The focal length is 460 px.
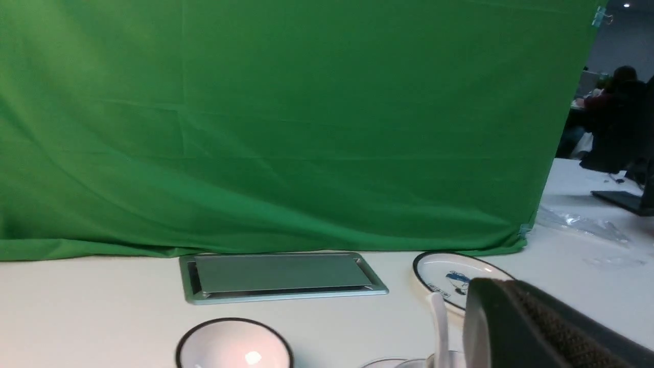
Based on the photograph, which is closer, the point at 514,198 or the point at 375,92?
the point at 375,92

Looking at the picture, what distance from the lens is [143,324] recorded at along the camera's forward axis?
541mm

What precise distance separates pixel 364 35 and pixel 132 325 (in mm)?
489

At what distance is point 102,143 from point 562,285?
796mm

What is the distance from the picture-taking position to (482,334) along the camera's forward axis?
100 millimetres

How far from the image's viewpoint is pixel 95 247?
2.094ft

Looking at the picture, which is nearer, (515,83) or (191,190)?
(191,190)

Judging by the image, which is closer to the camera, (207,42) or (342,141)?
(207,42)

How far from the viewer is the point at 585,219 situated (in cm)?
121.7

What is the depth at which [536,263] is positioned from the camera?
0.913 metres

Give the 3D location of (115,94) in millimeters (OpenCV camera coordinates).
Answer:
(-270, -121, 586)

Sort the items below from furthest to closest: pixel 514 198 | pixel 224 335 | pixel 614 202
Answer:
pixel 614 202 > pixel 514 198 > pixel 224 335

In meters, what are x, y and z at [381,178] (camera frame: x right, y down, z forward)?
(0.089, -0.019, 0.779)

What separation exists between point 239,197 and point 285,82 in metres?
0.185

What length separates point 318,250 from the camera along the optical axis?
0.782 metres

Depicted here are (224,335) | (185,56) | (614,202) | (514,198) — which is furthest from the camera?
(614,202)

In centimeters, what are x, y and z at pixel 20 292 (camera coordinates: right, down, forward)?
(-36.6, 12.1, 54.8)

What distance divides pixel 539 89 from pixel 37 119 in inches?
30.57

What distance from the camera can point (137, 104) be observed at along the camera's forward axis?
0.600 m

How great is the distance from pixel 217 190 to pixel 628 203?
4.225ft

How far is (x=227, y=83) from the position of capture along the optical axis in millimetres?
629

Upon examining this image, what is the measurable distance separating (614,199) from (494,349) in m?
1.575

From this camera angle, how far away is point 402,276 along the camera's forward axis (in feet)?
2.494
